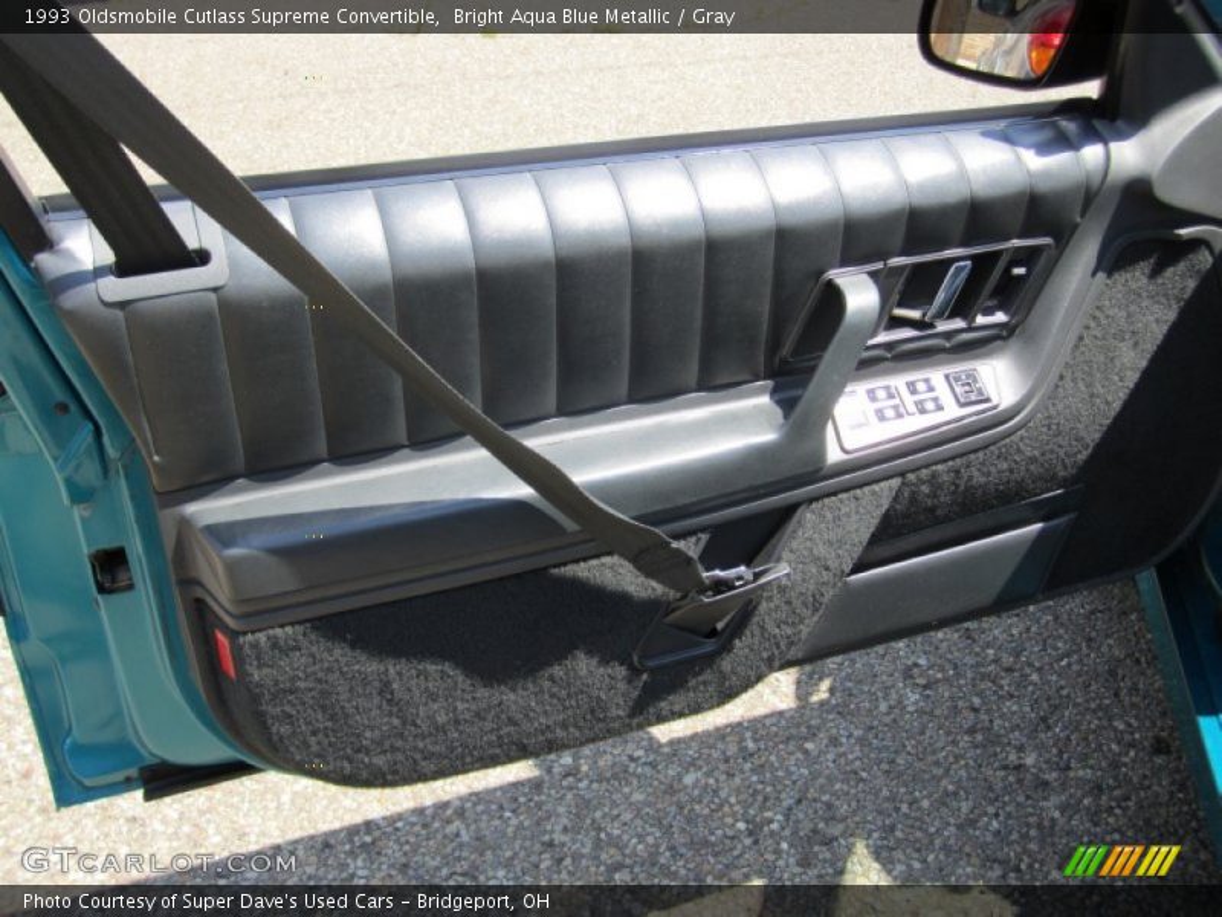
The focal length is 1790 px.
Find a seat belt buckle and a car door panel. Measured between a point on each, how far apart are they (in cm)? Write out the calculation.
Seat belt buckle: pixel (706, 616), depth ≈ 170.7 cm
Car door panel: pixel (532, 347), depth ≈ 161.4 cm
Offset in the image plane ≈ 29.8 cm
Depth offset = 170.7 − 161.4 = 9.3 cm
Distance = √(offset in the image plane² + depth offset²) = √(29.8² + 9.3²) = 31.2 cm
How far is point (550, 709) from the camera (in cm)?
167.8
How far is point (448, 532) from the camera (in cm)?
157.7
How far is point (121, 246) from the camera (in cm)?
143.1
